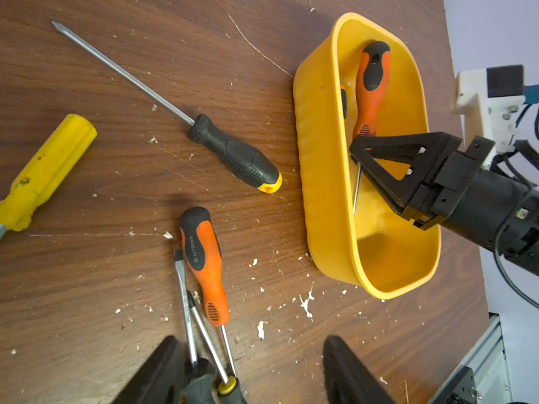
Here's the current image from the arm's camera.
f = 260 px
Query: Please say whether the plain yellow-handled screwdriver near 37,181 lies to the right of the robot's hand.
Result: no
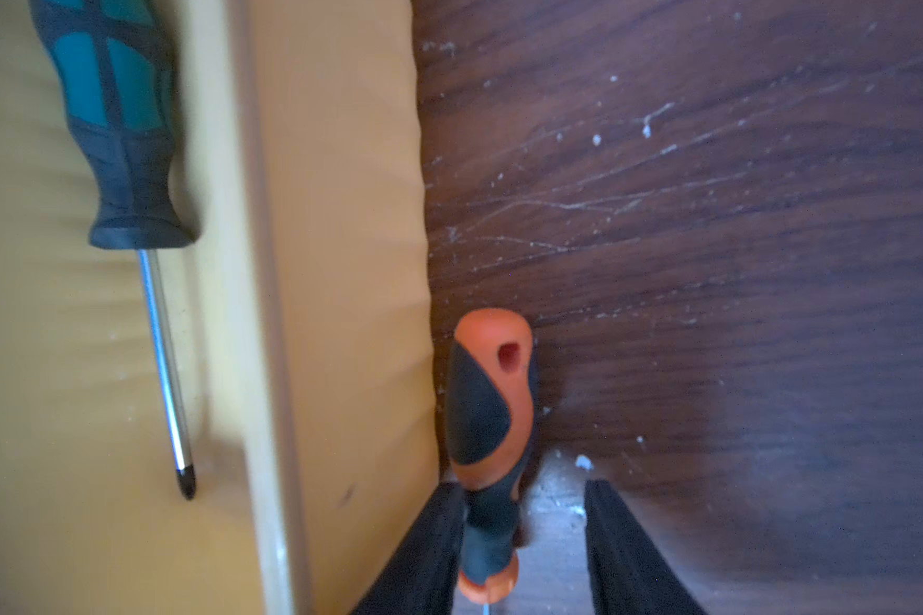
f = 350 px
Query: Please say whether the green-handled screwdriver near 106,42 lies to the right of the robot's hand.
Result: no
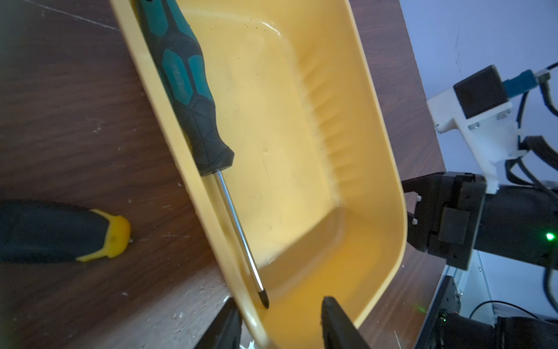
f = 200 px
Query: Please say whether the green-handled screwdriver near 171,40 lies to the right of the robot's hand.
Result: no
